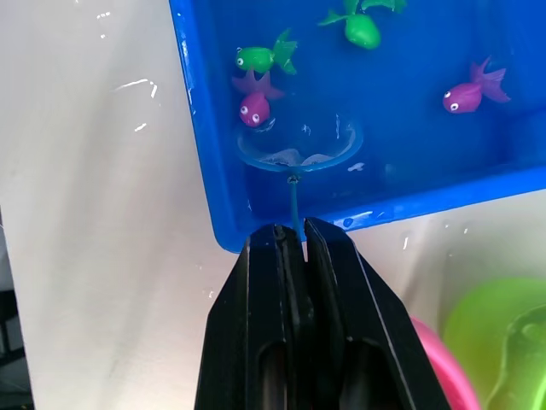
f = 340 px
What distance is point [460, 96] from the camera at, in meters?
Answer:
Looks like 0.197 m.
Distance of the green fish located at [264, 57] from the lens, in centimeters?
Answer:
The green fish located at [264, 57] sits about 19.5 cm away.
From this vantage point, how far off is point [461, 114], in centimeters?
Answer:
It's roughly 20.5 cm from the lens.
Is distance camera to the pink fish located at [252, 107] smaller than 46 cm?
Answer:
yes
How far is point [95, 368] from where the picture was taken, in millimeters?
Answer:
About 243 mm from the camera.
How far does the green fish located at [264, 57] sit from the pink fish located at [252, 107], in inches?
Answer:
It comes to 1.2 in.
